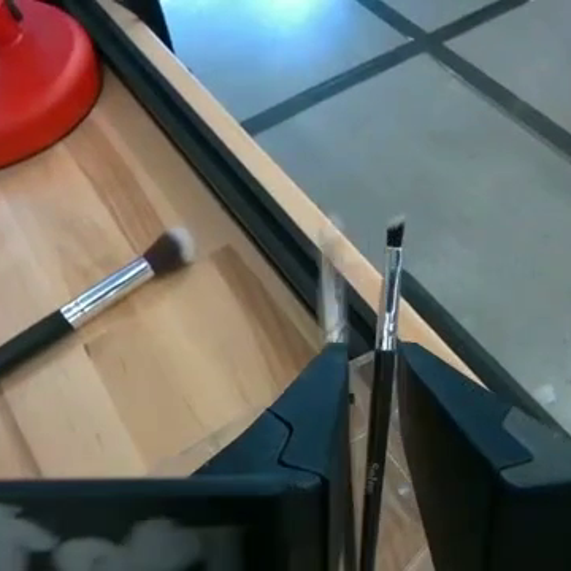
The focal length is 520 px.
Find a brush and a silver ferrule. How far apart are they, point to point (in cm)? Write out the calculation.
Brush: at (167, 256), depth: about 25.6 cm
Silver ferrule: at (110, 291), depth: about 25.0 cm
Offset in the image plane: about 3.1 cm
Depth offset = 25.6 - 25.0 = 0.6 cm
Straight-line distance = sqrt(offset in the image plane^2 + depth offset^2) = sqrt(3.1^2 + 0.6^2) = 3.2 cm
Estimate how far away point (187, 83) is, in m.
0.323
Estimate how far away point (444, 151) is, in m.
1.474
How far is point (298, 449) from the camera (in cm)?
6.3
